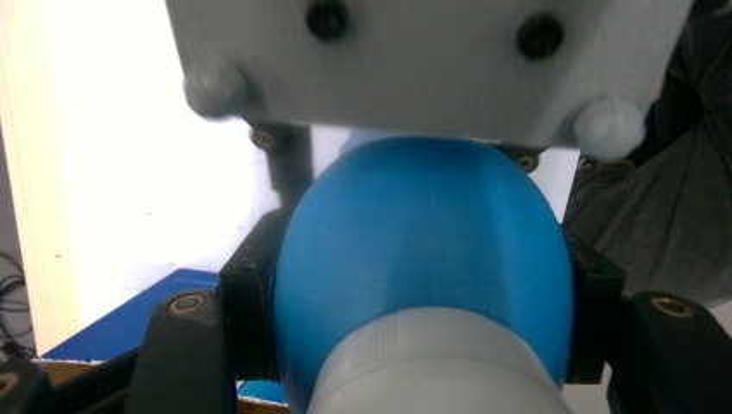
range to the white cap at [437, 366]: 5 cm
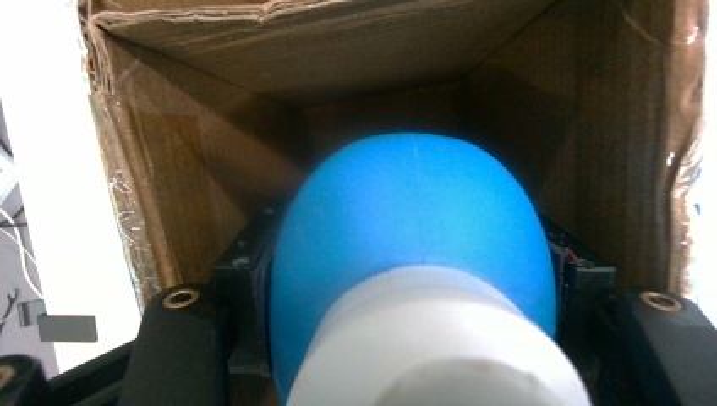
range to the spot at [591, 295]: 7 cm
